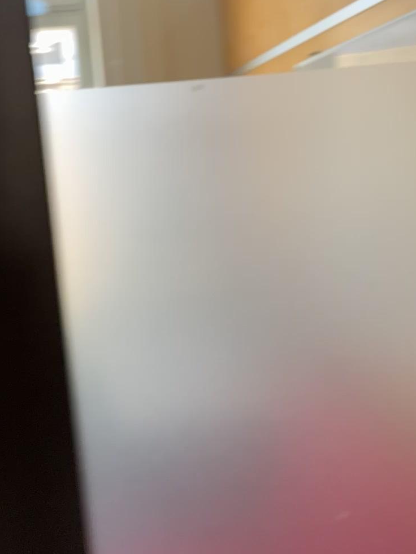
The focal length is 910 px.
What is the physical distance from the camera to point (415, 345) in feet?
3.92

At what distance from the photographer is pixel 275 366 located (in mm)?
1163

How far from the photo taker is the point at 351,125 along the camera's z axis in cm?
115

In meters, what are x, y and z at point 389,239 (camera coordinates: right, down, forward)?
(0.23, -0.05, 1.17)

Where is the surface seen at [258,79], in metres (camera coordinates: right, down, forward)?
(0.06, -0.25, 1.17)

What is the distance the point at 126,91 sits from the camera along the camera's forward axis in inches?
43.7

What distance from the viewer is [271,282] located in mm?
1152

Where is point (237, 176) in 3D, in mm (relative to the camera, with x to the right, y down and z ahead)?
(35, -124, 1133)

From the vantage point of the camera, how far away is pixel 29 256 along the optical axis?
1.06 meters

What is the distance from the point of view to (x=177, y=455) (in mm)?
1148

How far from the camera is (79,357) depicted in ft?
3.66

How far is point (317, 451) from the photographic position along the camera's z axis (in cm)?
118

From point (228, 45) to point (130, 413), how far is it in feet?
12.1
